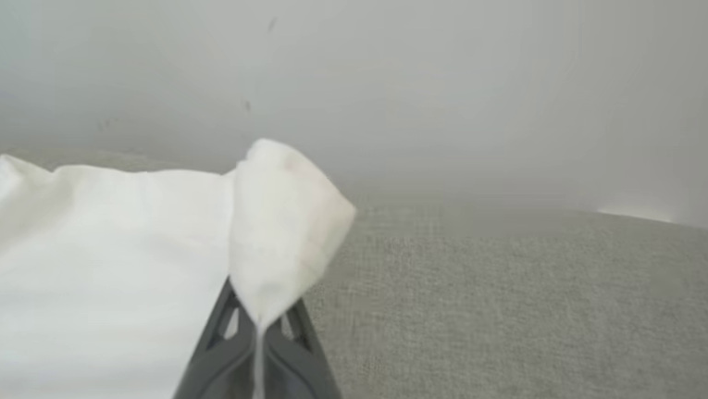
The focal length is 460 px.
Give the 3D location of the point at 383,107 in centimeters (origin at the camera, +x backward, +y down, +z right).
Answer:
(-50.9, -9.8, 2.9)

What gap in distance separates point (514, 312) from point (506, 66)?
0.30 m

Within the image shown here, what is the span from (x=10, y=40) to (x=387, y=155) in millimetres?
470

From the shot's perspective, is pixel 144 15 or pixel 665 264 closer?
pixel 665 264

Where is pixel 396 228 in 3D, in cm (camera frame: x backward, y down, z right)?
(-27.3, 1.7, 2.3)

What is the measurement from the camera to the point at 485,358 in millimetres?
212

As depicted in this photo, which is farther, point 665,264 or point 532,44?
point 532,44

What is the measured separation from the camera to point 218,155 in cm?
57.4

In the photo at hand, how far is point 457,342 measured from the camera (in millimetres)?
215

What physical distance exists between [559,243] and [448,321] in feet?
0.31

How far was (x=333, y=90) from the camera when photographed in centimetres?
49.8

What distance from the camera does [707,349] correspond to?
0.24m

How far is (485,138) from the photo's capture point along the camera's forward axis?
0.53m

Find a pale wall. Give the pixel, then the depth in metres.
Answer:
[321,20], 0.445 metres

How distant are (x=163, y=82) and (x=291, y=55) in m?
0.16

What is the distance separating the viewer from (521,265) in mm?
262

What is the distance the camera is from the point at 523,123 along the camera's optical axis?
20.06 inches
